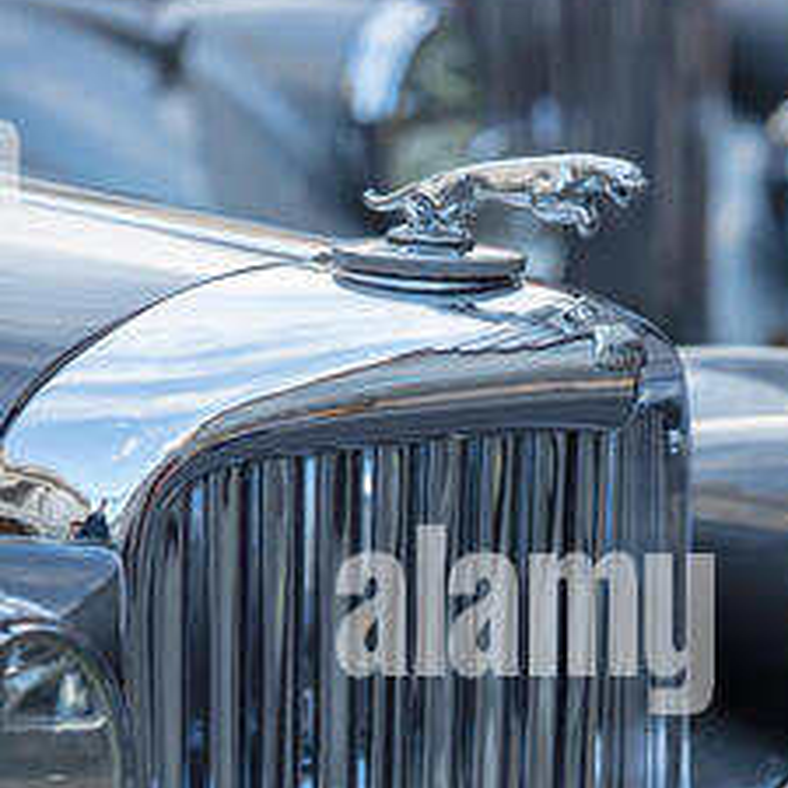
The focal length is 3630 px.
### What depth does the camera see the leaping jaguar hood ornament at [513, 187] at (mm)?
1911

